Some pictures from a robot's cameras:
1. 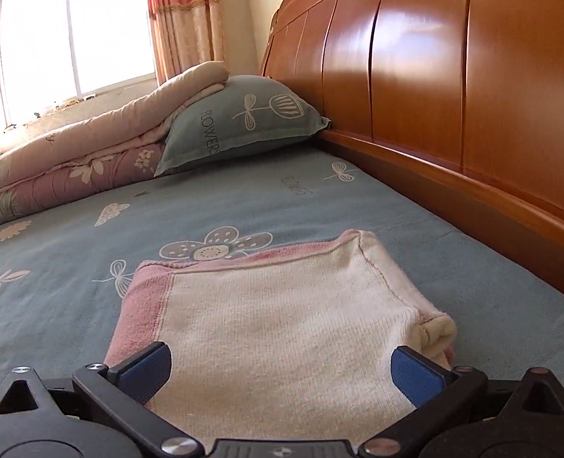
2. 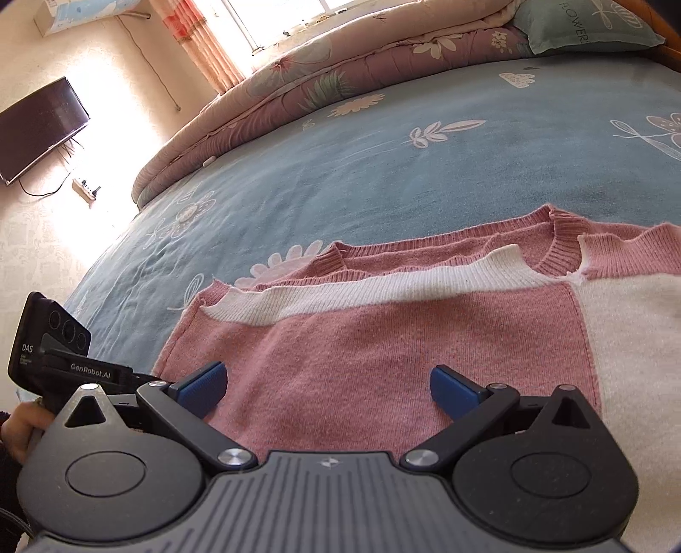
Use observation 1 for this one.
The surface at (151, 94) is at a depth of 905 mm.
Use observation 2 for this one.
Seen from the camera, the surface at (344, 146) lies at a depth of 497 mm.
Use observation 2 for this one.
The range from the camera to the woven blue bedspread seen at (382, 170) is 380 mm.
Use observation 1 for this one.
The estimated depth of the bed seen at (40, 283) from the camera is 430 mm.
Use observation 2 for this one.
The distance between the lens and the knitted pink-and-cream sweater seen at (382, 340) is 177 mm.
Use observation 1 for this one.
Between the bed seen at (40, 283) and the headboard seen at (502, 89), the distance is 672 mm.
